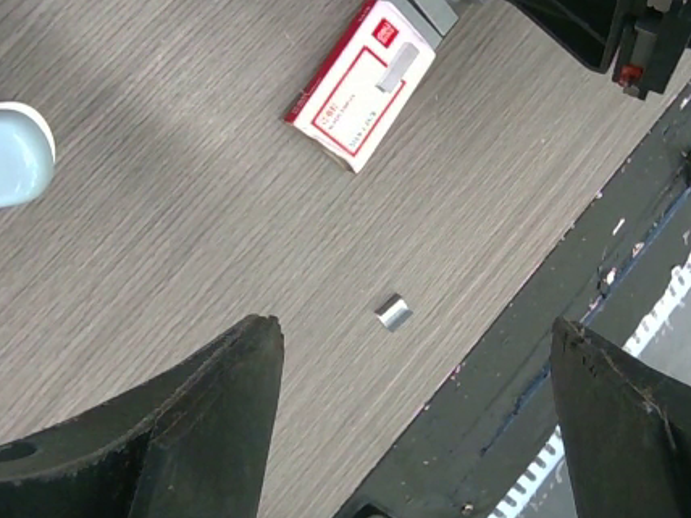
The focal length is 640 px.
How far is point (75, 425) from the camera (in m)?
0.08
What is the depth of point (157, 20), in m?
0.24
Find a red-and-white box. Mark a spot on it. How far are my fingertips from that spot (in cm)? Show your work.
Where the fingertips would meet: at (413, 330), depth ~ 14.9 cm
Red-and-white box: at (373, 70), depth ~ 28.3 cm
Ahead = object depth - fingertip depth = 28.3 - 14.9 = 13.4 cm
Right of the fingertips ~ -2.1 cm
Down from the fingertips ~ -10.0 cm
Distance = sqrt(ahead**2 + right**2 + down**2) = sqrt(13.4**2 + (-2.1)**2 + (-10.0)**2) = 16.9 cm
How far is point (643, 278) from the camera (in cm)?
43.4
